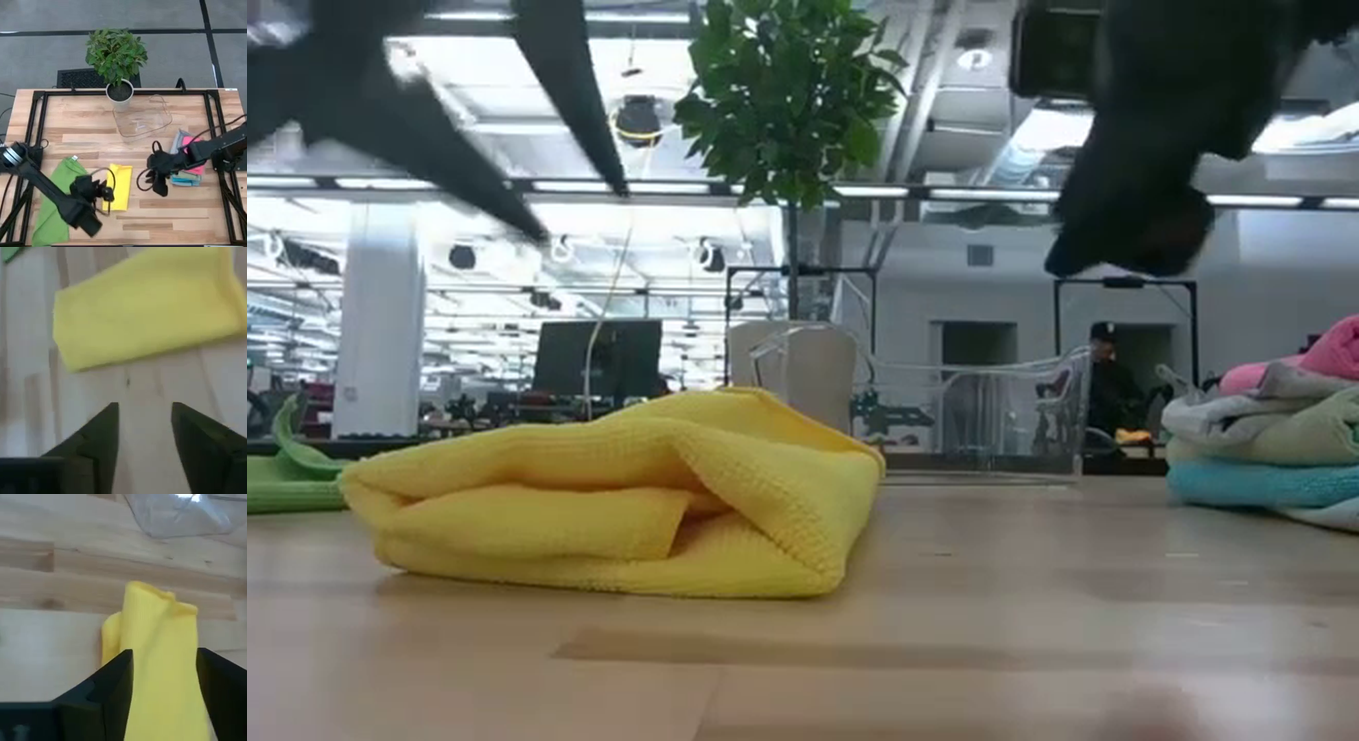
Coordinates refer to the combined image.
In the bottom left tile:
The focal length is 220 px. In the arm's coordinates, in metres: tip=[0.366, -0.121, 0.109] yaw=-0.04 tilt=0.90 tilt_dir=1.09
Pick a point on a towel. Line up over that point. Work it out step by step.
Towel: at (158, 631)
Going straight down, the gripper lands at: (93, 688)
Offset right in the image ≈ 0.049 m
Offset up in the image ≈ 0.054 m
Image right, in the arm's axes = (cos(yaw), sin(yaw)) = (cos(-0.04), sin(-0.04)) = (0.999, -0.040)
Image up, in the arm's axes = (-sin(yaw), cos(yaw)) = (0.040, 0.999)
Move = offset right × image right + offset up × image up = 0.049 × (0.999, -0.040) + 0.054 × (0.040, 0.999) = (0.051, 0.052) m
New position = tip + move = (0.366, -0.121) + (0.051, 0.052) = (0.417, -0.069) m
Length of the move = √(0.051² + 0.052²) = 0.073 m
Lined up before moving (within 0.02 m)? 0.073 ≥ 0.02, so no
